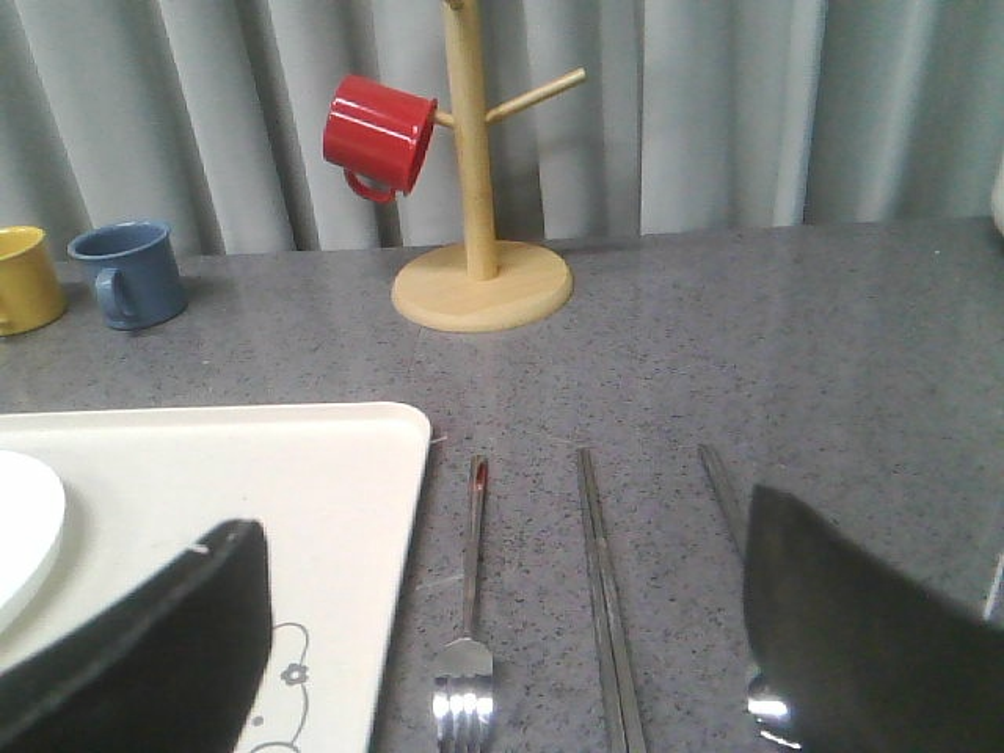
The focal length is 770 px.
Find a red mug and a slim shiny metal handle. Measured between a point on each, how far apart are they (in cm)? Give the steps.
Red mug: pixel (378, 132), depth ≈ 55.2 cm
Slim shiny metal handle: pixel (479, 463), depth ≈ 44.9 cm
Offset across the image ≈ 23.4 cm
Depth offset = 55.2 - 44.9 = 10.3 cm
Distance = sqrt(offset across the image^2 + depth offset^2) = sqrt(23.4^2 + 10.3^2) = 25.6 cm
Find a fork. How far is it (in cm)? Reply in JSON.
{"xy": [461, 670], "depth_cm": 33.4}
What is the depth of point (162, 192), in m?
0.732
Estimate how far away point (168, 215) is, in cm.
74.3
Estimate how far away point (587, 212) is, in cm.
71.7
